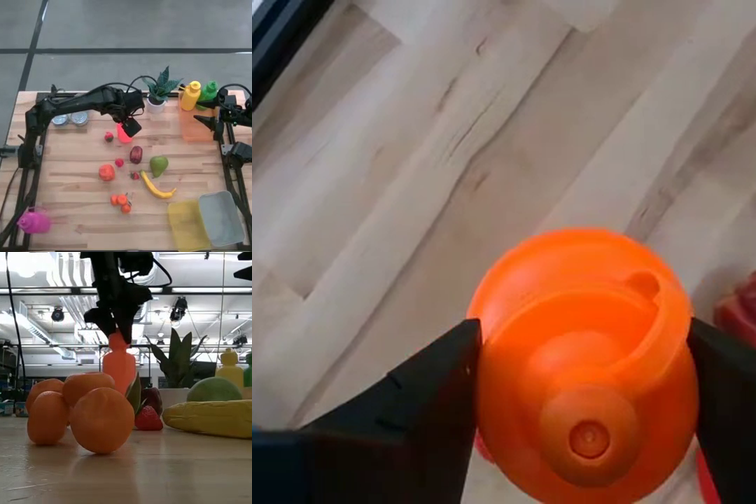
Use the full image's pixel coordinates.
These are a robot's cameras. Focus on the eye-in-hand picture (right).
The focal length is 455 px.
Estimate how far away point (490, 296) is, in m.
0.11
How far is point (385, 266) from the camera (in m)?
0.28
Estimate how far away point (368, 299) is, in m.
0.28
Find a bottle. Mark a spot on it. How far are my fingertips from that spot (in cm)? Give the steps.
Where the fingertips would meet: at (585, 335), depth ≈ 11.0 cm
Bottle: at (584, 367), depth ≈ 8.1 cm
Forward = object depth − fingertip depth = 8.1 − 11.0 = -2.9 cm
Right of the fingertips ≈ -0.3 cm
Down from the fingertips ≈ 0.1 cm
Total distance = √(forward² + right² + down²) = √((-2.9)² + (-0.3)² + 0.1²) = 2.9 cm
